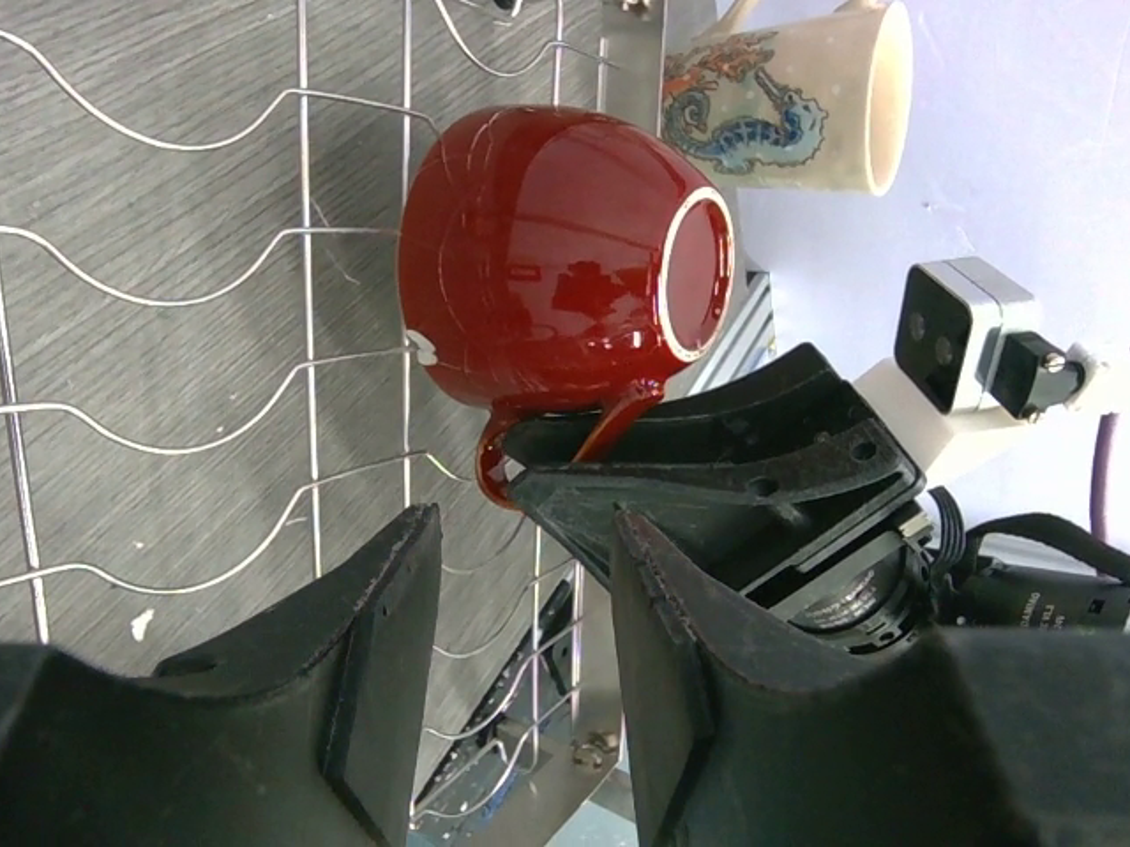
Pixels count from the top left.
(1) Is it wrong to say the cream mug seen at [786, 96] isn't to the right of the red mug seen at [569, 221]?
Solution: Yes.
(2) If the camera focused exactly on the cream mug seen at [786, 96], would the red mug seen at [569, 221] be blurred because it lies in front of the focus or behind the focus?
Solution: In front of the focus.
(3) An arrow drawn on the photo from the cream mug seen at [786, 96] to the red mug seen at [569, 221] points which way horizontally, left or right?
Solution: Left.
